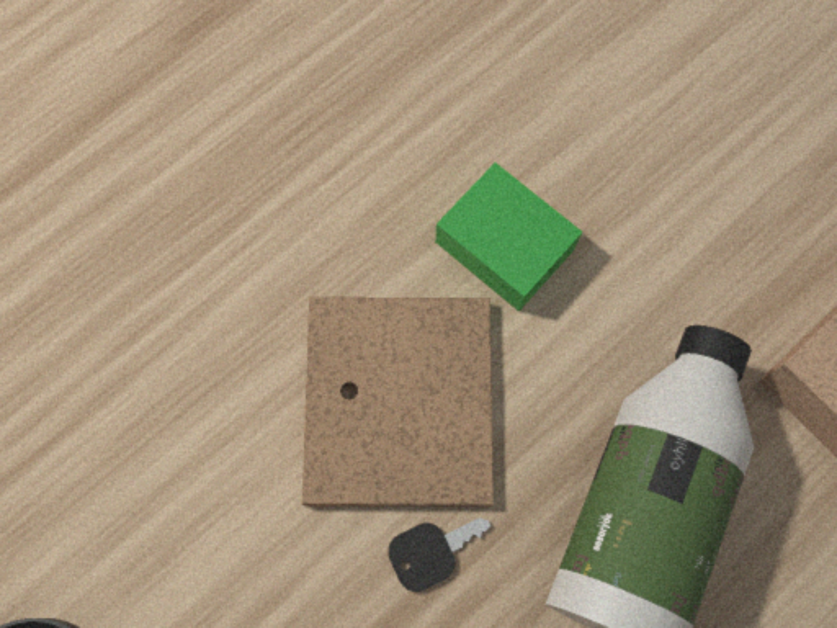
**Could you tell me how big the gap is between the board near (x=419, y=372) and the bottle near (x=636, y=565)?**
4 centimeters.

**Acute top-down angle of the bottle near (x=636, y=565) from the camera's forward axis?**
23°.

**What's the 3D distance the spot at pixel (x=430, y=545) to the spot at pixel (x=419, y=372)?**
8 centimeters.

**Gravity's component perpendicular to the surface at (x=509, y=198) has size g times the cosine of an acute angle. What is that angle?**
0°.

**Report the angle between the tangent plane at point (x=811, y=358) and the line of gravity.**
90°.

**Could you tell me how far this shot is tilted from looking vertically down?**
17°.

